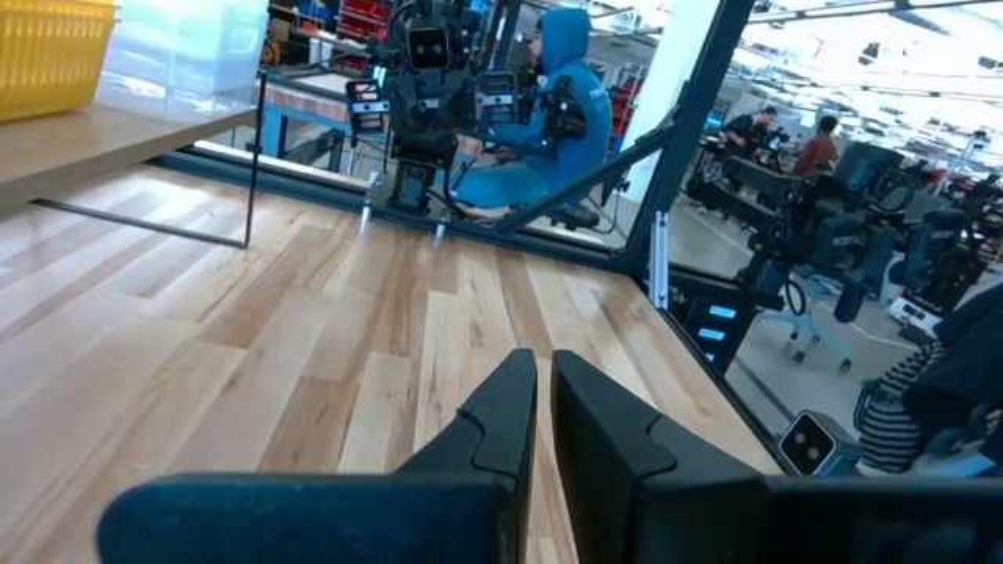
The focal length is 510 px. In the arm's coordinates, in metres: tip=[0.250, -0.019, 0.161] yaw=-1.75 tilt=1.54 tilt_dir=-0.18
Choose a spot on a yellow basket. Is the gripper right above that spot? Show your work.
Yellow basket: at (54, 30)
Where the gripper would land: below the image
Gap right in the image: about -0.269 m
Gap up in the image: about 0.206 m
Image right, in the arm's axes = (cos(yaw), sin(yaw)) = (cos(-1.75), sin(-1.75)) = (-0.178, -0.984)
Image up, in the arm's axes = (-sin(yaw), cos(yaw)) = (0.984, -0.178)
Move = gap right * image right + gap up * image up = -0.269 * (-0.178, -0.984) + 0.206 * (0.984, -0.178) = (0.251, 0.228) m
Goal = tip + move = (0.250, -0.019) + (0.251, 0.228) = (0.501, 0.209) m
Distance to move = sqrt(0.251^2 + 0.228^2) = 0.339 m
Lined up (within 0.02 m)? 0.339 >= 0.02, so no
